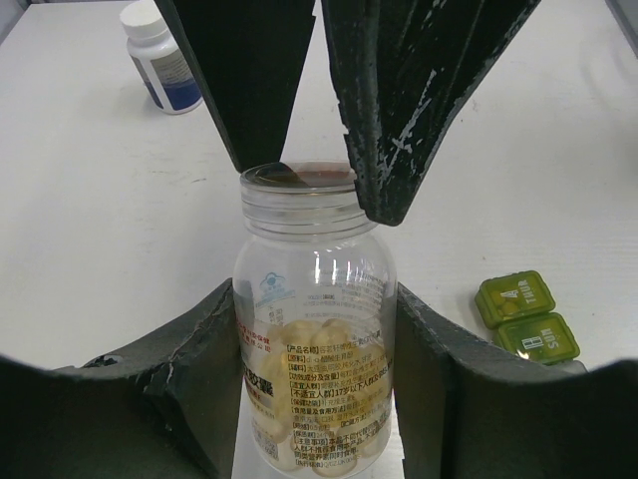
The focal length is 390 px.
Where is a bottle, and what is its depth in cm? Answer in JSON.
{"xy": [313, 249], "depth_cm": 10.4}
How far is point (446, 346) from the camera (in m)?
0.084
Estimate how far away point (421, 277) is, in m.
0.281
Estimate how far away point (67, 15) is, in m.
0.482
